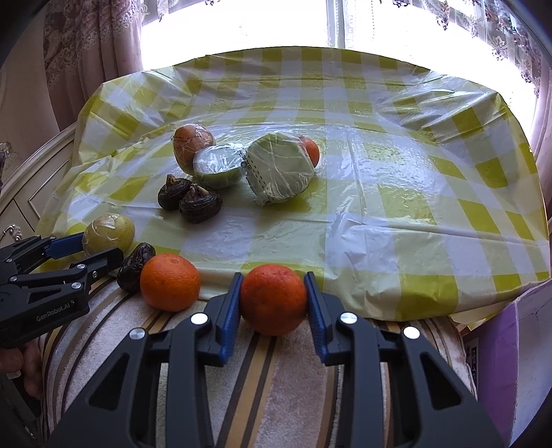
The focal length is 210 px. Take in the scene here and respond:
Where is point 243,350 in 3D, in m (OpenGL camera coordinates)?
(-0.017, -0.066, -0.099)

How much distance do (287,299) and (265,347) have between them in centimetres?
3.4

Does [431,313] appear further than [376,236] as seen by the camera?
No

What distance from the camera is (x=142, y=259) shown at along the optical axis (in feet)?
0.431

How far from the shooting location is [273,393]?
7.8 cm

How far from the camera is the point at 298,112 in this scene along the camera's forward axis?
1.329 feet

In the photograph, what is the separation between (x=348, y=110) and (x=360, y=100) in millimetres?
62

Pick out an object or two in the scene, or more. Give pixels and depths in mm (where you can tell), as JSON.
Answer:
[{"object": "dark water chestnut", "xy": [134, 263]}, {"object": "orange", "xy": [272, 298], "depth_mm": 95}, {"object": "purple box", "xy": [510, 362]}]

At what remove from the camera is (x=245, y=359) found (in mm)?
94

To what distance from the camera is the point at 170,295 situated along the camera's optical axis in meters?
0.112

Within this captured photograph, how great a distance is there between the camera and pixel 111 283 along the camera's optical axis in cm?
13.7

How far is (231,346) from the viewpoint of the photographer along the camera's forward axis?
74 mm

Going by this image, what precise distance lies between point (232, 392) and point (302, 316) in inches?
2.07

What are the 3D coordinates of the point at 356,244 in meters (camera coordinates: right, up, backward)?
(0.062, -0.013, -0.153)

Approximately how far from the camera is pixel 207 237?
171 mm

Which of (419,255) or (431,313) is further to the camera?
(419,255)

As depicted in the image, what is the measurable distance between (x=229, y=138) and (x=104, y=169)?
246 mm

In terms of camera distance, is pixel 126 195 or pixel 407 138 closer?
pixel 126 195
